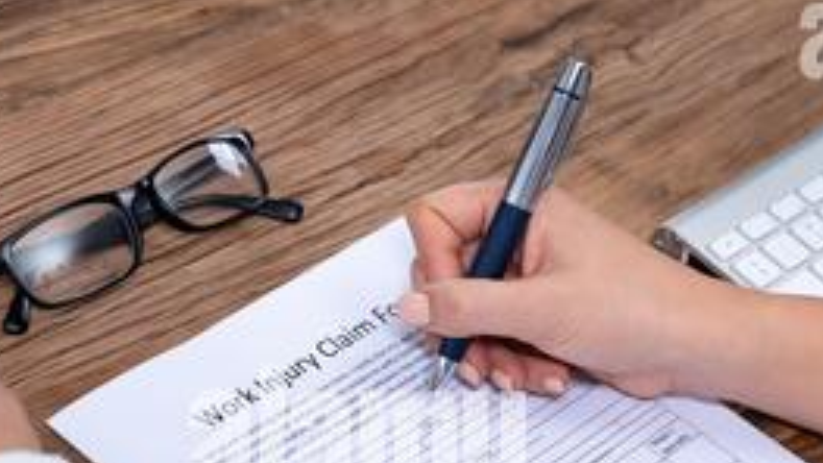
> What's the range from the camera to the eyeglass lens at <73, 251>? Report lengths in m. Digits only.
0.907
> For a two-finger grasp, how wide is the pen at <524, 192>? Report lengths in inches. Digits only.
0.4
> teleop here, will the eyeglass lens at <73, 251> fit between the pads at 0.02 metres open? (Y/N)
N
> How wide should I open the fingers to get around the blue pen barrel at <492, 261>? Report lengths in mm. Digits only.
11
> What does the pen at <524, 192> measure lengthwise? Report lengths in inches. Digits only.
5.1
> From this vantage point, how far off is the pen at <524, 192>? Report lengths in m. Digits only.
0.853
